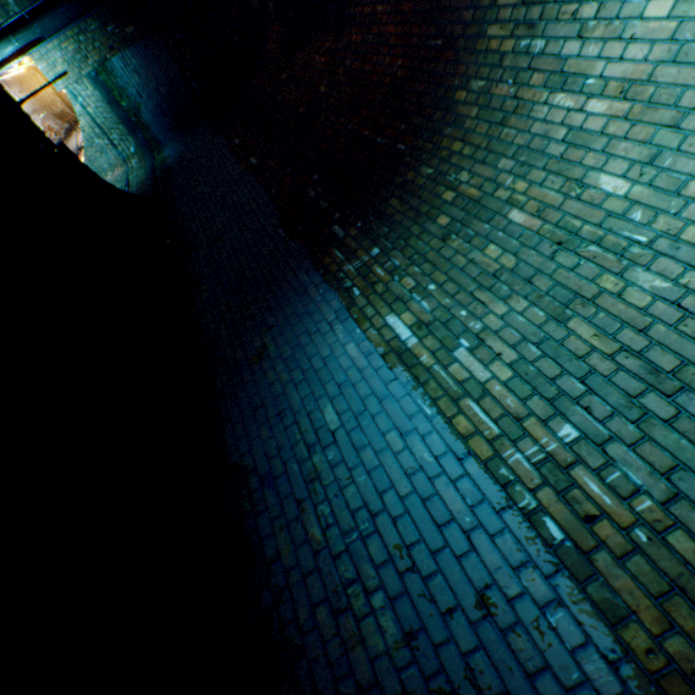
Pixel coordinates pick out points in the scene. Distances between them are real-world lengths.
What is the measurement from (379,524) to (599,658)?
3.27ft

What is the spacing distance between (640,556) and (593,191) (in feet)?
6.54

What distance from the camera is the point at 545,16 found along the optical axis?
280 centimetres

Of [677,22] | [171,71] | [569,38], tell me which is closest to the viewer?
[677,22]

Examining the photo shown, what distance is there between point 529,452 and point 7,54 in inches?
475

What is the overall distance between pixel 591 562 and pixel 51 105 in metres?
33.1

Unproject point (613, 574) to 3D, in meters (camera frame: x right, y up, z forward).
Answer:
(1.05, -0.90, 1.55)

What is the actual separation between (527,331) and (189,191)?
6.51m

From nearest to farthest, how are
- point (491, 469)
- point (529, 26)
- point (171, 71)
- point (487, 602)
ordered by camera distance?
point (487, 602), point (491, 469), point (529, 26), point (171, 71)

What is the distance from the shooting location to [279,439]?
266 cm

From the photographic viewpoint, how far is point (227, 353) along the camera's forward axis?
11.5 feet

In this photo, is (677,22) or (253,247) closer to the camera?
(677,22)

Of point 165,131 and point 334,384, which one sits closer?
point 334,384

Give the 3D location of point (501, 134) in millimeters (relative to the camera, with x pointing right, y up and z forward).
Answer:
(1172, 1620, 3067)

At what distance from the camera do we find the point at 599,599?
153cm

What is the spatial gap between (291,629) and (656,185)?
298cm

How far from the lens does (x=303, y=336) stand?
323 centimetres

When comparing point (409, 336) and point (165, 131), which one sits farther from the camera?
point (165, 131)

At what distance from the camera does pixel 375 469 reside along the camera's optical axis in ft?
7.35

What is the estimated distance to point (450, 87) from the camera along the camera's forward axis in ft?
11.9

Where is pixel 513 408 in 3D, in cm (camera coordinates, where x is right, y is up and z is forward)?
(89, -33, 212)

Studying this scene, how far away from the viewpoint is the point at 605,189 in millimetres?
2368

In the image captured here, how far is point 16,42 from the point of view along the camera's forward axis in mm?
8020
